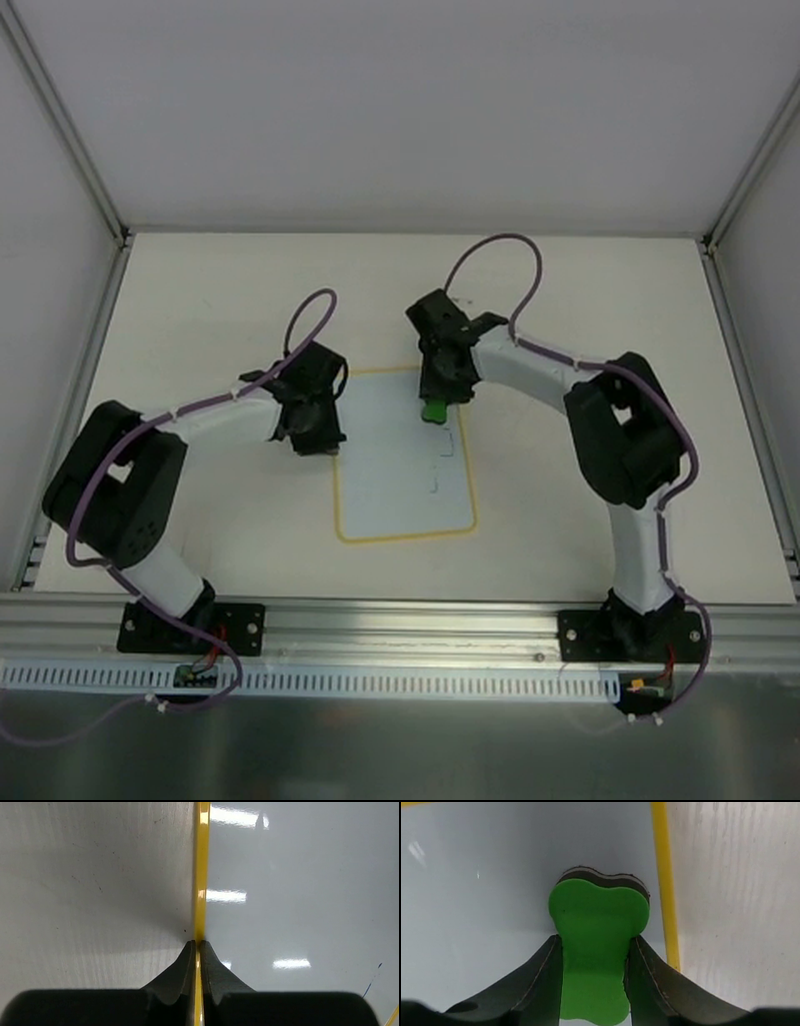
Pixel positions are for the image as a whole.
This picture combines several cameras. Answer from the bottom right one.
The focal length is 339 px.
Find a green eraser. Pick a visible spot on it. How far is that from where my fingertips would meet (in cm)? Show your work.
Where the fingertips would meet: pixel (594, 944), depth ~ 14.9 cm
Green eraser: pixel (597, 907), depth ~ 13.3 cm
Forward = object depth - fingertip depth = 13.3 - 14.9 = -1.6 cm
Right of the fingertips ~ 0.1 cm
Down from the fingertips ~ -1.6 cm
Distance = sqrt(forward**2 + right**2 + down**2) = sqrt((-1.6)**2 + 0.1**2 + (-1.6)**2) = 2.3 cm
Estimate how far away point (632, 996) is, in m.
0.134
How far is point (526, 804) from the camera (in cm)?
14.0
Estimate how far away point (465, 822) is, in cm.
14.6
